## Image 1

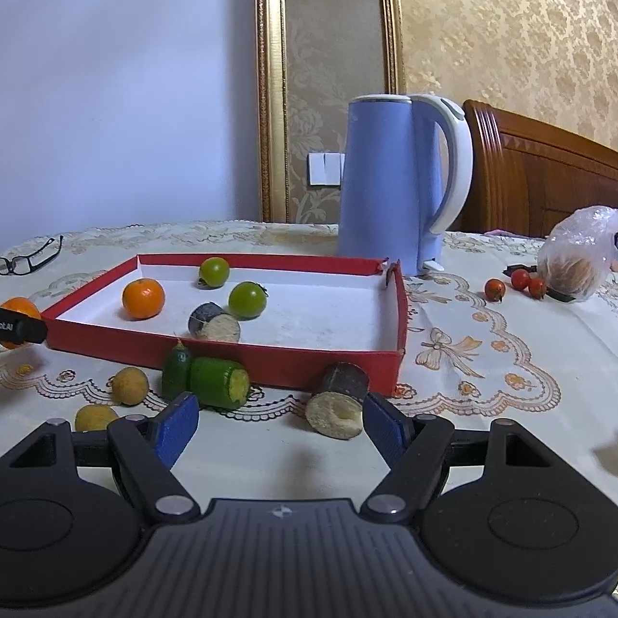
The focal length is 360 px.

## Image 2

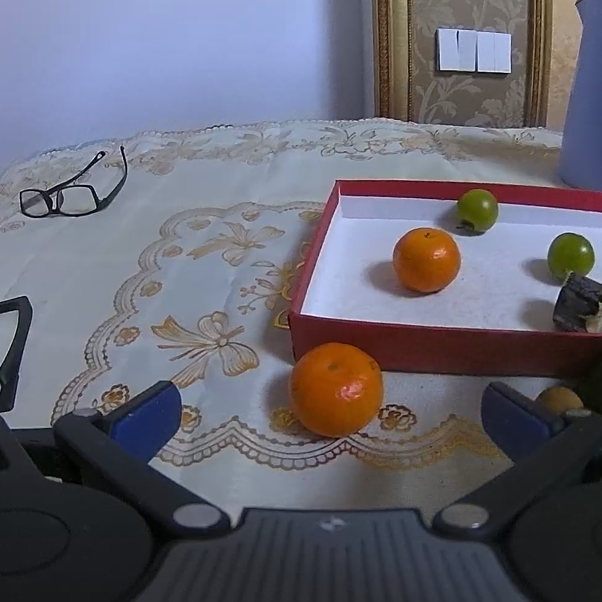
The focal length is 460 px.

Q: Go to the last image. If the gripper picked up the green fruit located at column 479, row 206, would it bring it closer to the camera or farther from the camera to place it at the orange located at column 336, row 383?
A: Closer.
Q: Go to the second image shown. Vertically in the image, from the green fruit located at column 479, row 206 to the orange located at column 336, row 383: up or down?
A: Down.
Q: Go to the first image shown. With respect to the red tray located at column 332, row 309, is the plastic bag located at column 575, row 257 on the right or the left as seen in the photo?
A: Right.
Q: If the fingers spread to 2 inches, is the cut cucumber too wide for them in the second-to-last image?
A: No.
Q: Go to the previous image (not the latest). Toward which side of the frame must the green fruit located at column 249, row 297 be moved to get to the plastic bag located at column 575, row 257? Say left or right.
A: Right.
